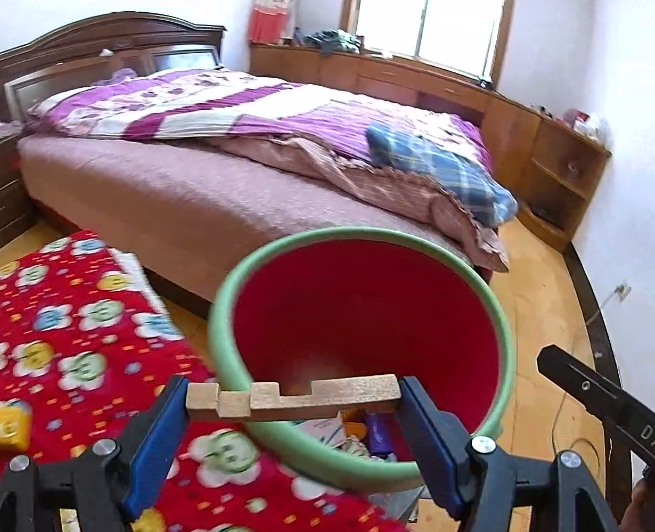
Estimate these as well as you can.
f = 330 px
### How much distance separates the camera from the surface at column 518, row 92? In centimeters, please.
Roughly 233.1 cm from the viewpoint.

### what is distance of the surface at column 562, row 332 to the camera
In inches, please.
Roughly 46.6 in.

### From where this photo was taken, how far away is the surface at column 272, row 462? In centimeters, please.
Depth: 15.5 cm.

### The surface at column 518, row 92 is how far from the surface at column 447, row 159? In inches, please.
Straight line: 105.5 in.

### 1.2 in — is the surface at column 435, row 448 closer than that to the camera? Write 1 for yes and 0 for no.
0

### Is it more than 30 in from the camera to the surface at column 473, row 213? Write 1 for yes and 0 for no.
0

